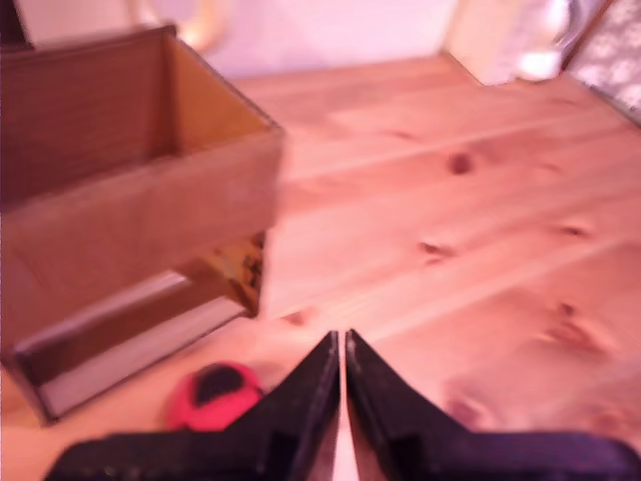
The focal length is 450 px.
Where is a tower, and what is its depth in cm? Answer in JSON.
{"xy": [131, 190], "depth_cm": 17.8}
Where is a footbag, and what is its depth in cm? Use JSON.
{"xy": [214, 396], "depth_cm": 26.9}
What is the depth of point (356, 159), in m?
0.477
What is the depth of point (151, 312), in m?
0.302
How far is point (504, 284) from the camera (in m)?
0.401
